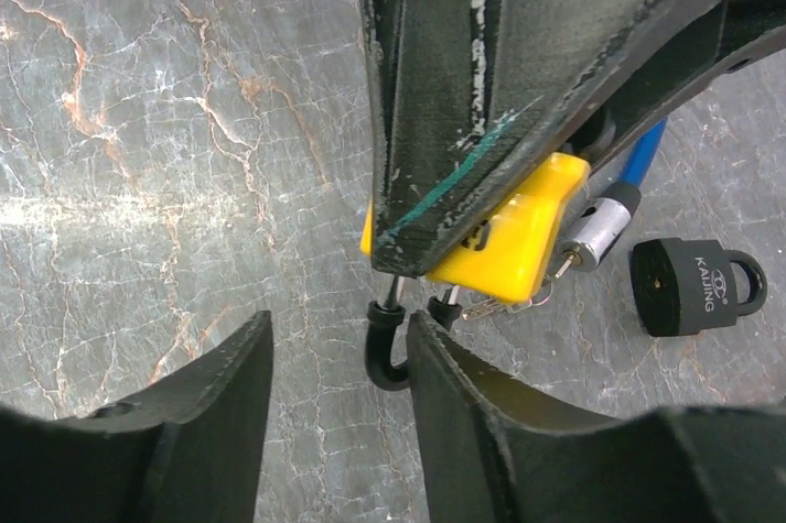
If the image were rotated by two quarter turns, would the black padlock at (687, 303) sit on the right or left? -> left
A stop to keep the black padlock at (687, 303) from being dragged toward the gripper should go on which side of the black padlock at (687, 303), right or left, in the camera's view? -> left
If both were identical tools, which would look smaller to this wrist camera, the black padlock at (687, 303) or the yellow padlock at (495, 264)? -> the black padlock
